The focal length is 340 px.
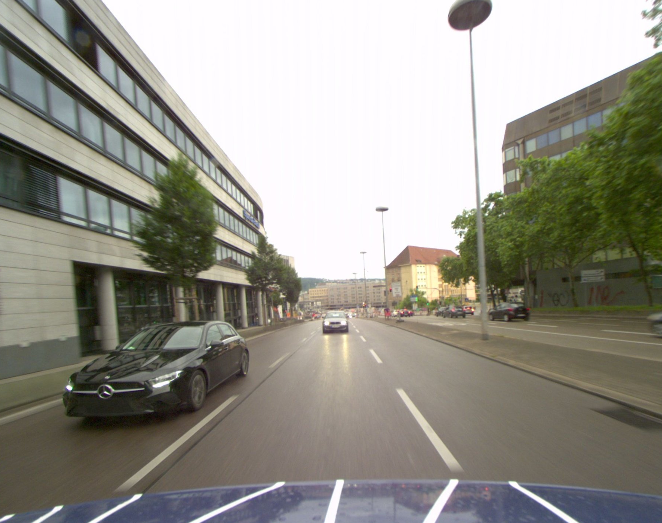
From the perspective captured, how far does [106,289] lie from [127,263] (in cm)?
160

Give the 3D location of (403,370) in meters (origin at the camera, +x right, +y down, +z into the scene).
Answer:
(1.86, 2.76, 8.17)

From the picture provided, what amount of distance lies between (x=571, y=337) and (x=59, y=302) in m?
19.7

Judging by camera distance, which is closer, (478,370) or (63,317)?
(478,370)

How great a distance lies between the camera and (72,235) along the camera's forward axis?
549 inches

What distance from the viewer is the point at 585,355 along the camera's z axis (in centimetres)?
793

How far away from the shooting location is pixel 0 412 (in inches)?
208

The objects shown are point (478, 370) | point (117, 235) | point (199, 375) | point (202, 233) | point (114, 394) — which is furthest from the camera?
point (117, 235)

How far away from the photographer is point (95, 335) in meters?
16.1

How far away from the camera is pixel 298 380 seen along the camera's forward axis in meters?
7.59

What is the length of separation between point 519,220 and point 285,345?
110 ft

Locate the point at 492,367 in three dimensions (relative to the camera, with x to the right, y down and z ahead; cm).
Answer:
(410, 269, 808)

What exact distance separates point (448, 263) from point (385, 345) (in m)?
42.2

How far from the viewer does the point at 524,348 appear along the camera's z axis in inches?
382

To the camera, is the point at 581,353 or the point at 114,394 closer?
the point at 114,394

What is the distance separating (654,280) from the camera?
29.6 meters

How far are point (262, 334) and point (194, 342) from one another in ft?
51.7

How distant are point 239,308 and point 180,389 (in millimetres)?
34777

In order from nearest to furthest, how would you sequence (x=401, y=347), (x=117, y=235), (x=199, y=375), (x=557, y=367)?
(x=199, y=375), (x=557, y=367), (x=401, y=347), (x=117, y=235)

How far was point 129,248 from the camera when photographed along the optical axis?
17.6 m

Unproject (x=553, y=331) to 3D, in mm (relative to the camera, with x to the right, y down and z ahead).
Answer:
(10773, 3380, 15624)

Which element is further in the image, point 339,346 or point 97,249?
point 97,249

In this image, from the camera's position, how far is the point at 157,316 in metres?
21.6
